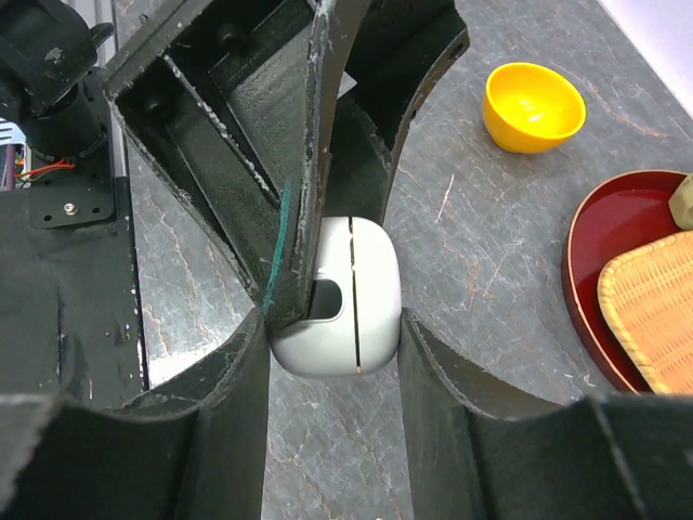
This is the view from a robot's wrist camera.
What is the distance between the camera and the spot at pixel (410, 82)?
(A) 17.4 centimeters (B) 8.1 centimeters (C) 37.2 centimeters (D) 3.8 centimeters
A
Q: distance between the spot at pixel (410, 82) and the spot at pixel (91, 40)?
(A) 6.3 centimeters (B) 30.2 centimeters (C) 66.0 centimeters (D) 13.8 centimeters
B
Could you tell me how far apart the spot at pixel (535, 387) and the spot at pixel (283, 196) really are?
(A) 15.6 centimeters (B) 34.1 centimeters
B
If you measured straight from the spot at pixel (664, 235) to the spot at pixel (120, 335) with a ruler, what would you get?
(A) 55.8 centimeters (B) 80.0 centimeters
A
